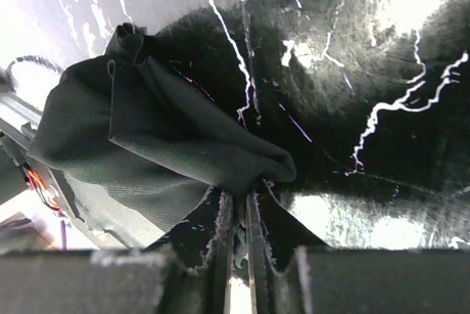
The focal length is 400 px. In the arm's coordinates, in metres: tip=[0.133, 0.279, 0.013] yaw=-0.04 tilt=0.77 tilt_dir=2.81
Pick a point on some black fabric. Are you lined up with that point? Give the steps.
Black fabric: pixel (127, 127)
Going straight down, the gripper lands at: (248, 176)
Offset right in the picture ≈ -0.031 m
Offset up in the picture ≈ 0.023 m
Picture right, in the arm's axes = (cos(yaw), sin(yaw)) = (cos(-0.04), sin(-0.04)) = (0.999, -0.040)
Picture up, in the arm's axes = (-sin(yaw), cos(yaw)) = (0.040, 0.999)
Move = offset right × picture right + offset up × picture up = -0.031 × (0.999, -0.040) + 0.023 × (0.040, 0.999) = (-0.030, 0.024) m
New position = tip + move = (0.133, 0.279) + (-0.030, 0.024) = (0.103, 0.303) m
Distance to move = √((-0.030)² + 0.024²) = 0.038 m
Lined up (within 0.02 m)? 0.038 ≥ 0.02, so no
